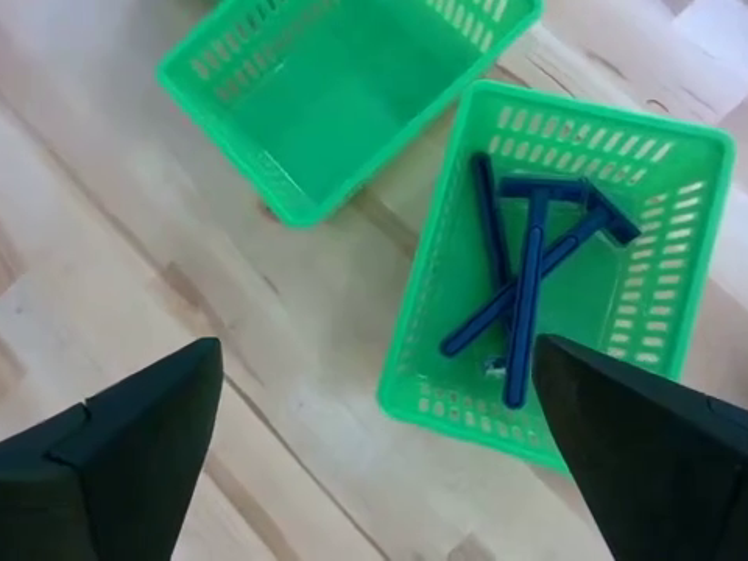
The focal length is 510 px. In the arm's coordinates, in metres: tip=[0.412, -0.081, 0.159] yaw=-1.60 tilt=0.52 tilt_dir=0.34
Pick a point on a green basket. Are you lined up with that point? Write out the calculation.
Green basket: at (619, 301)
Where the gripper would land: (424, 350)
Error right in the picture ≈ 0.096 m
Error up in the picture ≈ 0.025 m
Picture right, in the arm's axes = (cos(yaw), sin(yaw)) = (cos(-1.60), sin(-1.60)) = (-0.029, -1.000)
Picture up, in the arm's axes = (-sin(yaw), cos(yaw)) = (1.000, -0.029)
Move = error right · picture right + error up · picture up = 0.096 · (-0.029, -1.000) + 0.025 · (1.000, -0.029) = (0.022, -0.097) m
Target = tip + move = (0.412, -0.081) + (0.022, -0.097) = (0.434, -0.178) m
Length of the move = √(0.022² + (-0.097)²) = 0.099 m
Lined up (within 0.02 m)? 0.099 ≥ 0.02, so no
